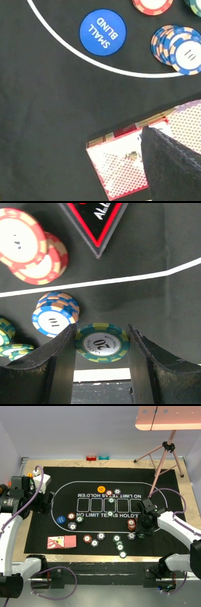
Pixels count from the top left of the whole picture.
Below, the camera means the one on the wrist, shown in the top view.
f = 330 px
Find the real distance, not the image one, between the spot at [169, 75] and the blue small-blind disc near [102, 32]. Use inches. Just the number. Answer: 3.4
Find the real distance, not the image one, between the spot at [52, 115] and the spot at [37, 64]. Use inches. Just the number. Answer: 2.3
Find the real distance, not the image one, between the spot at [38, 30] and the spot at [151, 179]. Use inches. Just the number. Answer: 9.8
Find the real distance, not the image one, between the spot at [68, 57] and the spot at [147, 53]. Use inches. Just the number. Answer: 3.3
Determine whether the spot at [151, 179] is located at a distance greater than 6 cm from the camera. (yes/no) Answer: yes
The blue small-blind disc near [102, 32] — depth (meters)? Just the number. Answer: 0.344
